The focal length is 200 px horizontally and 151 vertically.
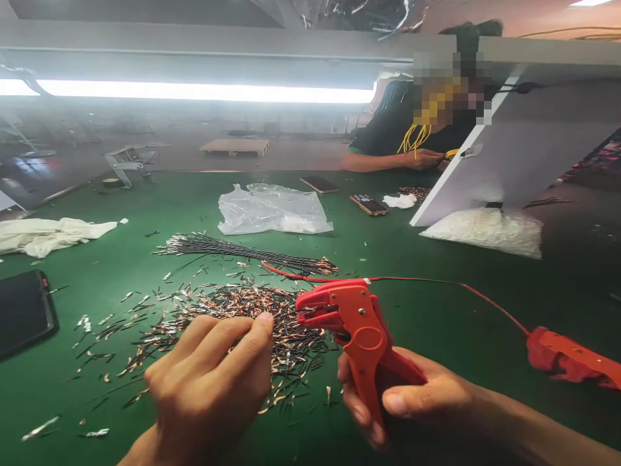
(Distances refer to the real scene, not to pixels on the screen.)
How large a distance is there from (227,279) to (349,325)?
22.7 centimetres

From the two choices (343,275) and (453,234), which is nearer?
(343,275)

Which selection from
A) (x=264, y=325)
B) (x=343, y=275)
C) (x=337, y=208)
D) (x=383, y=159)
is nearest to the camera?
(x=264, y=325)

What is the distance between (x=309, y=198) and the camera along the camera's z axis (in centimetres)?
58.0

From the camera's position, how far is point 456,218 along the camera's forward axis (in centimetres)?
45.4

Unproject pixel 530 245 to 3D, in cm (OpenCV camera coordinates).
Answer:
(40.8, 3.0, 42.4)

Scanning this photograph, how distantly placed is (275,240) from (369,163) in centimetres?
59.5

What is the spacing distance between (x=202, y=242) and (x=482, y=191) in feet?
1.890

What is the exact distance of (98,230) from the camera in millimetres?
399

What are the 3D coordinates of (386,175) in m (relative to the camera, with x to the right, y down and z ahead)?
(0.288, -0.294, 0.812)

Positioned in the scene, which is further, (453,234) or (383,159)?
(383,159)

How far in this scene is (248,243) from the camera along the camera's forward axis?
41.5 centimetres

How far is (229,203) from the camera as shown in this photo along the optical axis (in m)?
0.471

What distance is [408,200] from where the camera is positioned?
599mm

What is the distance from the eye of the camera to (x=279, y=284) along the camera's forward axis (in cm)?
33.0

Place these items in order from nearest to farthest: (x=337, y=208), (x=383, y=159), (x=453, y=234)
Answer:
(x=453, y=234) → (x=337, y=208) → (x=383, y=159)

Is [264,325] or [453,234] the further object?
[453,234]

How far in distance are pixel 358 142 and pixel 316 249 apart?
2.295 feet

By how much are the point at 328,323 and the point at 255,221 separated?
33.5 centimetres

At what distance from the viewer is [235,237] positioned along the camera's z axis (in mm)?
437

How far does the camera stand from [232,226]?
16.82 inches

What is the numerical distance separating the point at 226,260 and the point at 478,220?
19.33 inches

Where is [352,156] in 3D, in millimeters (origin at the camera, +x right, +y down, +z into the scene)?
(165, -411, 840)
